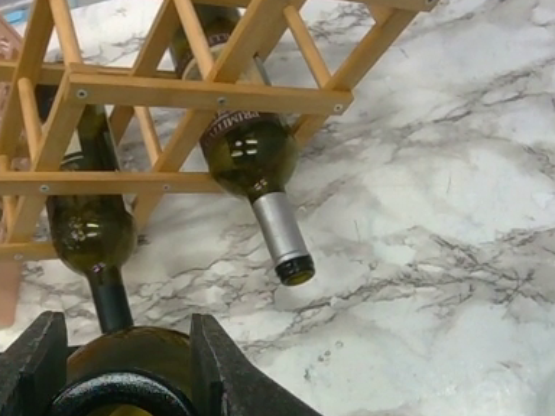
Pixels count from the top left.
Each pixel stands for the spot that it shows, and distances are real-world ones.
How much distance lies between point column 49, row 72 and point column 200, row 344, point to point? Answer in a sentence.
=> My estimate is 18.5 in.
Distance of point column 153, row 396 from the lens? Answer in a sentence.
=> It's about 4.1 in away.
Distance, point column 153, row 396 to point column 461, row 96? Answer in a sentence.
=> It comes to 21.0 in.
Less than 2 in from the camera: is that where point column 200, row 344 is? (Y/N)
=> N
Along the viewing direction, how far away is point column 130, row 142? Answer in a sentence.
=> I'd say 25.9 in.
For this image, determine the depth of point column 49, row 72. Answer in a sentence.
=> It's 20.8 in away.
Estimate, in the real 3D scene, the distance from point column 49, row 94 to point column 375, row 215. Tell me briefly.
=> 12.0 in
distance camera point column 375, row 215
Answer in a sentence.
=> It's 22.2 in away.
